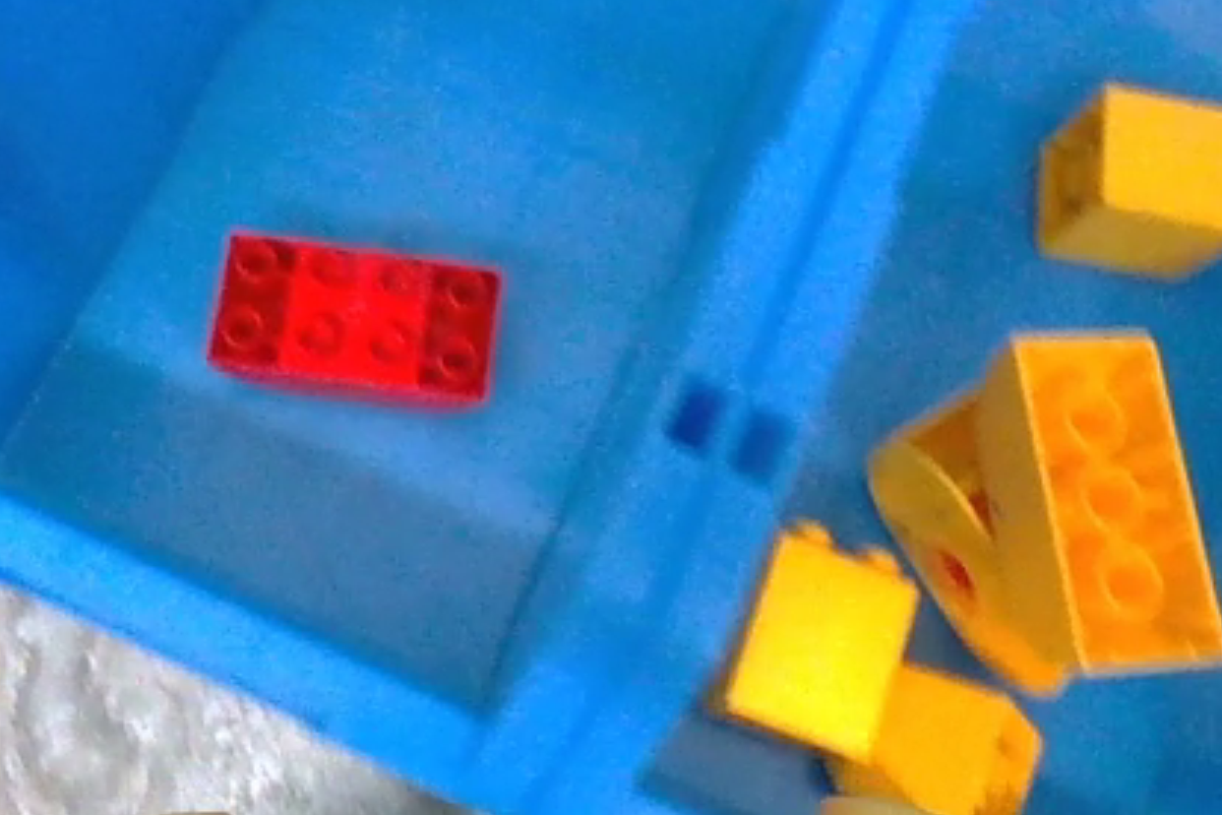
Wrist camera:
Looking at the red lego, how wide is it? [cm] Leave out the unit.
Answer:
3.3
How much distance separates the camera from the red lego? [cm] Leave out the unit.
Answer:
26.2
